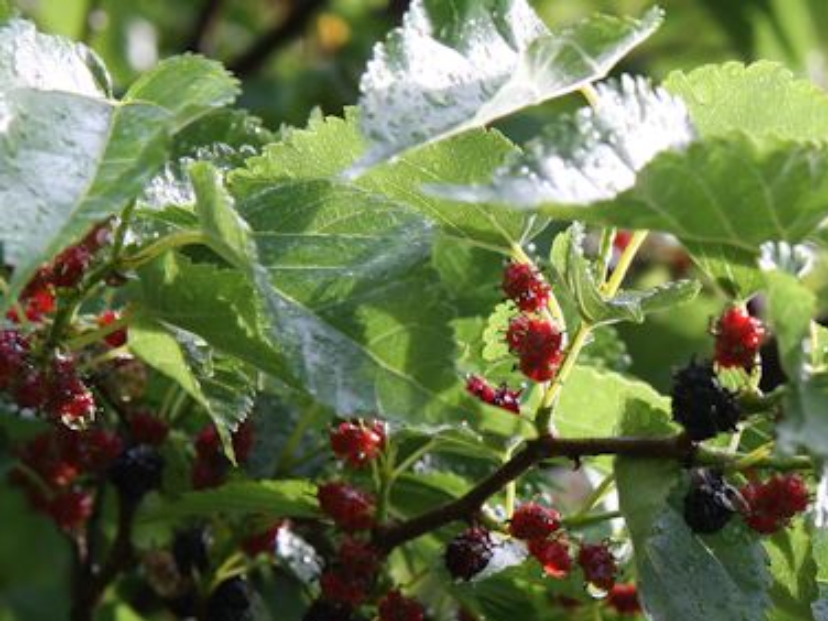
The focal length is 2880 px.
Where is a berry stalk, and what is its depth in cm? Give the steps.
Location: (584, 338)
Endpoints: (538, 428), (639, 232)
Apparent size = √((639 - 538)² + (428 - 232)²) = 220 px
Physical size ≈ 5.2 cm
Distance = focal length · physical size / apparent size = 2880 · 5.2 / 220 = 68.1 cm
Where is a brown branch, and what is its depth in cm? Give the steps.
Location: (520, 467)
Endpoints: (375, 540), (685, 437)
Apparent size = √((685 - 375)² + (540 - 437)²) = 327 px
Physical size ≈ 7.9 cm
Distance = focal length · physical size / apparent size = 2880 · 7.9 / 327 = 69.6 cm
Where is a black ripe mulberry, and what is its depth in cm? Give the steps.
Location: (701, 401)
Endpoints: (681, 368), (718, 432)
Apparent size = √((718 - 681)² + (432 - 368)²) = 74 px
Physical size ≈ 1.7 cm
Distance = focal length · physical size / apparent size = 2880 · 1.7 / 74 = 66.2 cm
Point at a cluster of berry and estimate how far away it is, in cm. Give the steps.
Location: (725, 417)
Endpoints: (716, 322), (749, 527)
Apparent size = √((749 - 716)² + (527 - 322)²) = 208 px
Physical size ≈ 4.8 cm
Distance = focal length · physical size / apparent size = 2880 · 4.8 / 208 = 66.5 cm
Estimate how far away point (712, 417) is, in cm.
64.7
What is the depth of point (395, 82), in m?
0.62
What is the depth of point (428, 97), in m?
0.62
